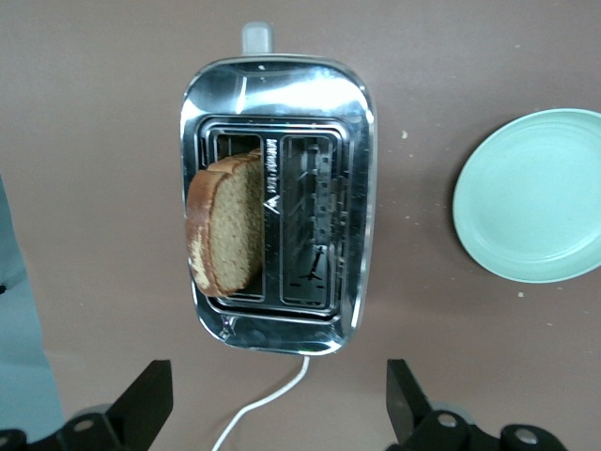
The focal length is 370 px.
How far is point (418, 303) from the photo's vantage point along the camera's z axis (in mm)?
488

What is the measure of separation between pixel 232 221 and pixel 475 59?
0.32 metres

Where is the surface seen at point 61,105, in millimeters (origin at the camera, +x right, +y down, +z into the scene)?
(-324, -165, 482)

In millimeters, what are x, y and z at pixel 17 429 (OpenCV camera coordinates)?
(-79, 55, 100)

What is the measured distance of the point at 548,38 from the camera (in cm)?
37.8

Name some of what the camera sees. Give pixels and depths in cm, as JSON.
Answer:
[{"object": "toaster", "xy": [278, 202], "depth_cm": 28.5}, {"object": "bread slice", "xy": [225, 226], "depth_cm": 27.0}]

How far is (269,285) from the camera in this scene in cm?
30.9

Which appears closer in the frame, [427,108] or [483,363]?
[427,108]

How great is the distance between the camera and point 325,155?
278 millimetres

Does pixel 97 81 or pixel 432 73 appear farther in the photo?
pixel 97 81

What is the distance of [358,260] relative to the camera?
0.956 ft

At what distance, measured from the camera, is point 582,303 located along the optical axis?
1.492ft

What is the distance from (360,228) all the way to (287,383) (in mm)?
372

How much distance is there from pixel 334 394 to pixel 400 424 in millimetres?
465

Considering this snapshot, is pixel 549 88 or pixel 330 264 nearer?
pixel 330 264

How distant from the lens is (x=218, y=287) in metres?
0.27

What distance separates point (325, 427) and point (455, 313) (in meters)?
0.28

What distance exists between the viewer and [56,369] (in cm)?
62.8
